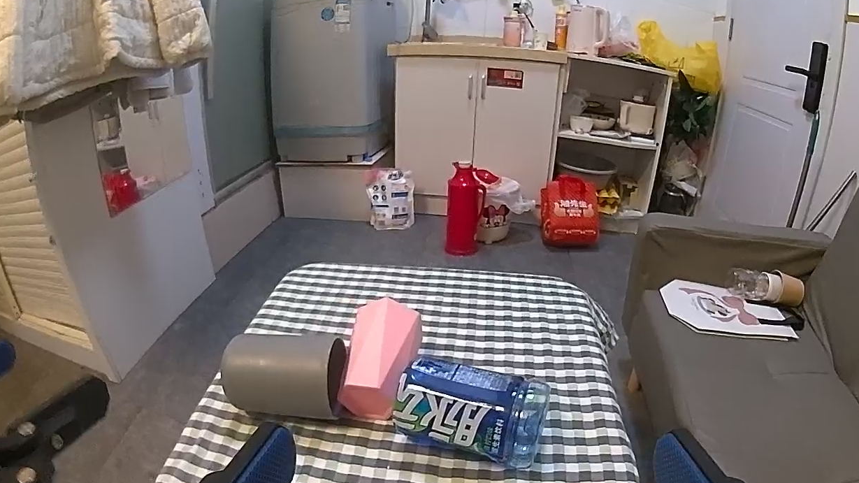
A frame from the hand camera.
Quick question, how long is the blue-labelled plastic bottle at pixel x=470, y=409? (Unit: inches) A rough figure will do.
Around 4 in
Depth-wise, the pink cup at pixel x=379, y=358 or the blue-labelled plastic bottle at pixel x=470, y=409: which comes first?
The blue-labelled plastic bottle
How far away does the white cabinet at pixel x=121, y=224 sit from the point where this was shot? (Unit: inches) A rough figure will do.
Around 37 in
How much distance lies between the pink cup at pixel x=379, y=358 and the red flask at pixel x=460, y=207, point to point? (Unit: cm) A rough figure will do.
Around 130 cm
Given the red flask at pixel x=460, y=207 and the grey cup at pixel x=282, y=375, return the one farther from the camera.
The red flask
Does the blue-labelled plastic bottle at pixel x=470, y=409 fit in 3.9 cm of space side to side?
No
